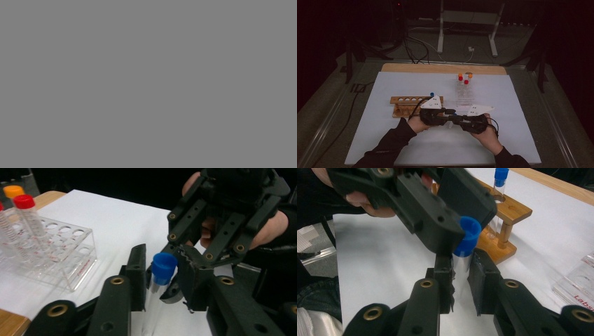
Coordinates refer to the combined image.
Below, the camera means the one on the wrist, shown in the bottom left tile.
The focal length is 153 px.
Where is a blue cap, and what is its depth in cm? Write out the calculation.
Position in the image: (162, 268)
Endpoints: (157, 284), (168, 252)
Size in the image = sqrt((168 - 157)^2 + (284 - 252)^2) = 34 px
Actual size: about 2.4 cm
Depth = focal length * actual size / size in the image = 153 * 2.4 / 34 = 10.8 cm
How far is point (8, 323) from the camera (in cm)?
12.3
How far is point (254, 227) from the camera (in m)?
0.11
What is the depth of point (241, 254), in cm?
10.8
